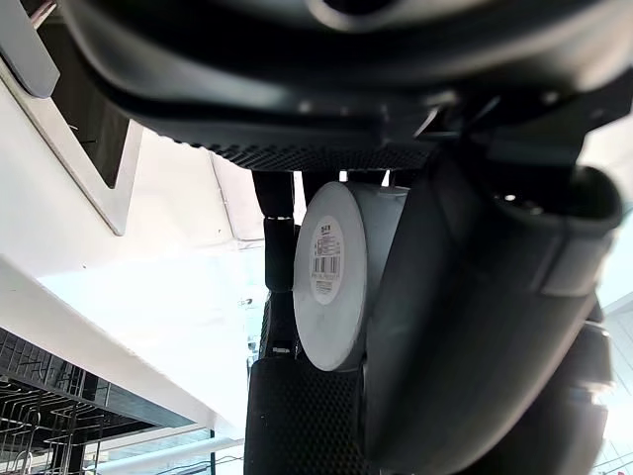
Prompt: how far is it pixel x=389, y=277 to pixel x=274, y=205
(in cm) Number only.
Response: 8.5

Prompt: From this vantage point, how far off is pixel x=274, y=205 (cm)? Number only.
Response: 13.3

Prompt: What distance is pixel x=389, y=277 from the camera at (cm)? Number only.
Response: 6.1

